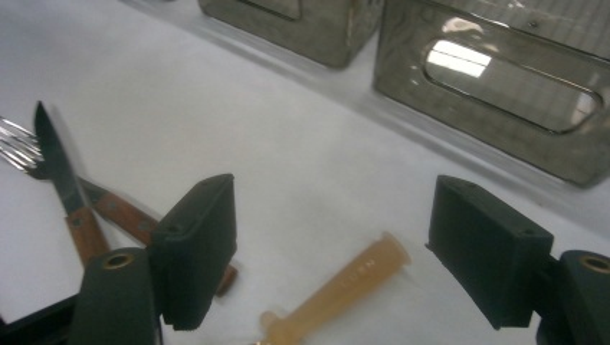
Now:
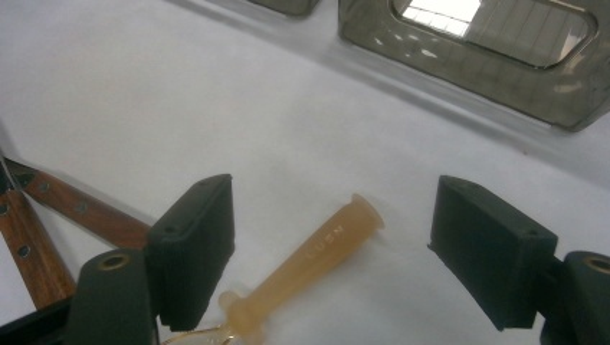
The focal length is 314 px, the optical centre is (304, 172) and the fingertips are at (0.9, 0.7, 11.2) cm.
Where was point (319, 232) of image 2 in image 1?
[352, 263]
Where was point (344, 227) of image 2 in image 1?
[375, 261]
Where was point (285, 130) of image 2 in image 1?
[322, 168]
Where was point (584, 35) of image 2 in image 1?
[592, 110]
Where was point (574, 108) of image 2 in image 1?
[585, 168]
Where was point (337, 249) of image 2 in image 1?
[368, 280]
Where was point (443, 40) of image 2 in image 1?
[467, 101]
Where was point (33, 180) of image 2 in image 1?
[102, 199]
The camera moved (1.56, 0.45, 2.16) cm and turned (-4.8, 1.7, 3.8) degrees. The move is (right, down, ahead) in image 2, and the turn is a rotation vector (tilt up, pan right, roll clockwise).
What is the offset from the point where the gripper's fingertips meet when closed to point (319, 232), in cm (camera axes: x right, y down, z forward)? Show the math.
Same point in image 1: (352, 263)
Lens distortion: small
Corrected for the turn = (352, 263) rotated by (4.8, -1.7, -3.8) degrees = (347, 232)
Shift in x = 347 - 319 = 28 px
Pixels from centre = 347 - 304 = 43 px
Depth = (focal length * move right - pixels from centre * move ahead) / shift = (314 * 1.56 - 43 * 2.16) / 28 = (489.84 - 92.88) / 28 = 396.96 / 28 = 14.2 cm
Right of the camera = (x - centre x) * depth / focal length = (319 - 304) * 14.2 / 314 = 0.7 cm
Down from the camera = (y - centre y) * depth / focal length = (232 - 172) * 14.2 / 314 = 2.7 cm
From the fingertips = (right, down, depth) - fingertips = (0.7, 2.7, 14.2) - (0.9, 0.7, 11.2) = (-0.2, 2.0, 3.0) cm
Between the fingers? no
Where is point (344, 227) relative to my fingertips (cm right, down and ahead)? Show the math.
Same point in image 1: (375, 261)
Lens distortion: small
Corrected for the turn = (375, 261) rotated by (4.8, -1.7, -3.8) degrees = (369, 228)
Shift in x = 369 - 344 = 25 px
Pixels from centre = 369 - 304 = 65 px
Depth = (focal length * move right - pixels from centre * move ahead) / shift = (314 * 1.56 - 65 * 2.16) / 25 = (489.84 - 140.4) / 25 = 349.44 / 25 = 14.0 cm
Right of the camera = (x - centre x) * depth / focal length = (344 - 304) * 14.0 / 314 = 1.8 cm
Down from the camera = (y - centre y) * depth / focal length = (227 - 172) * 14.0 / 314 = 2.5 cm
From the fingertips = (right, down, depth) - fingertips = (1.8, 2.5, 14.0) - (0.9, 0.7, 11.2) = (0.9, 1.8, 2.8) cm
Between the fingers? no
